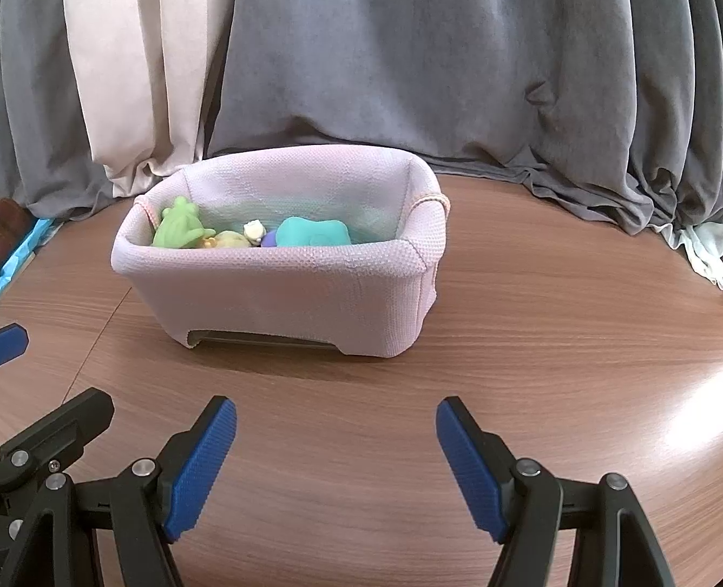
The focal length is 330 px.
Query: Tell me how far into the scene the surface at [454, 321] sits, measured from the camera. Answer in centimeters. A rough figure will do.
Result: Around 28 cm.
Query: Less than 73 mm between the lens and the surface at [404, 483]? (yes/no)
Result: No.
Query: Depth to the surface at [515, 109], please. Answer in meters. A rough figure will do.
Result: Around 0.39 m.
